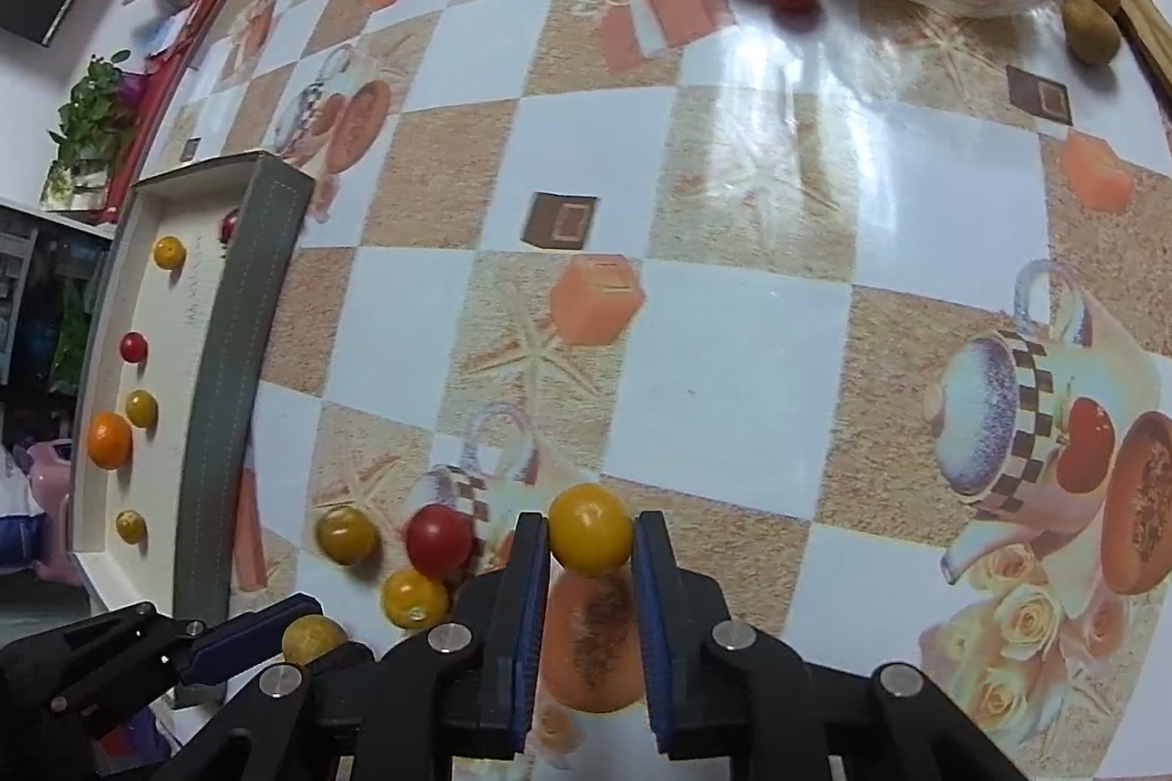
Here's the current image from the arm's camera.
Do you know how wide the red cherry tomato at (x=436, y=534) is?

2.2 cm

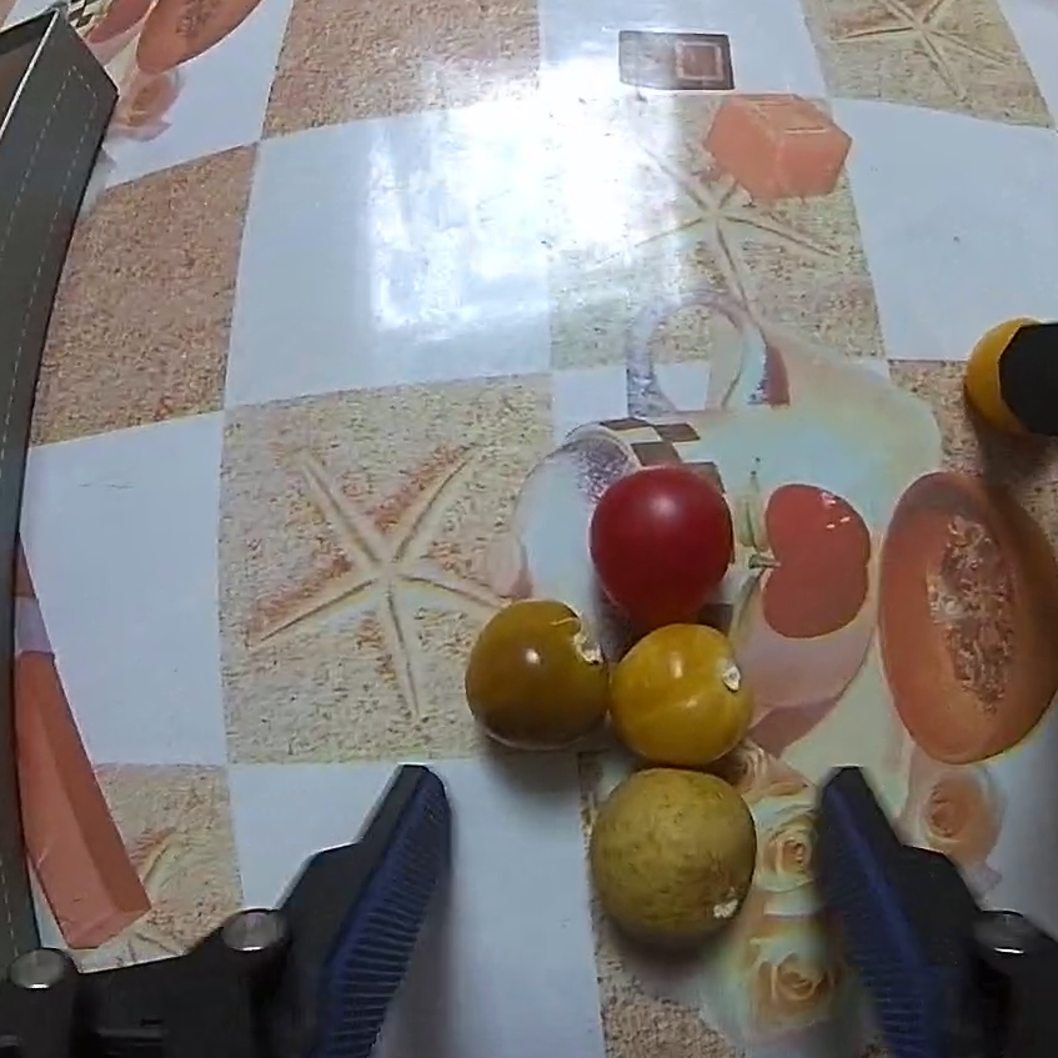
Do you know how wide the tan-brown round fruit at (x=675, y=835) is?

2.4 cm

